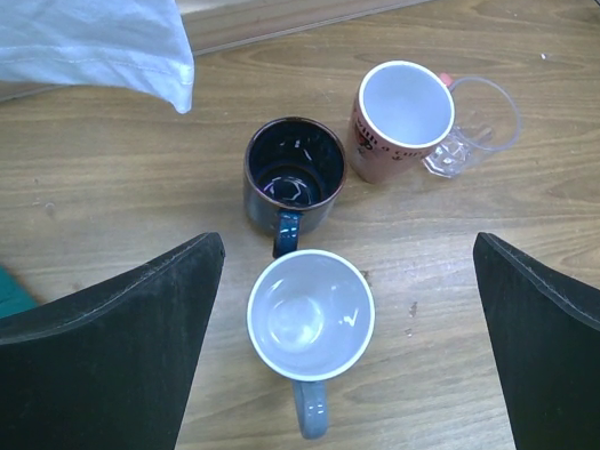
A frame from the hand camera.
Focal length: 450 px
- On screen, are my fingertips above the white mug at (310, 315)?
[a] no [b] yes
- [b]
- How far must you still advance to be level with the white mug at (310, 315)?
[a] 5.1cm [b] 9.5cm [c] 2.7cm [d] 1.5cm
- [a]
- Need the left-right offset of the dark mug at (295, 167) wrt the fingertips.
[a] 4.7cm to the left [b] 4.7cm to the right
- [a]
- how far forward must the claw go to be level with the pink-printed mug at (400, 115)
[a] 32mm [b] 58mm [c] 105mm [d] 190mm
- [d]
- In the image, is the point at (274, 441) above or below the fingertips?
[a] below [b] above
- [a]
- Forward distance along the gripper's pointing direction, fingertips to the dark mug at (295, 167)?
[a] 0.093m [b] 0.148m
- [b]
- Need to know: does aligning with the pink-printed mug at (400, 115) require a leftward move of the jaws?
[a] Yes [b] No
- [b]
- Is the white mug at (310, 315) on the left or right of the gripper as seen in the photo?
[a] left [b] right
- [a]
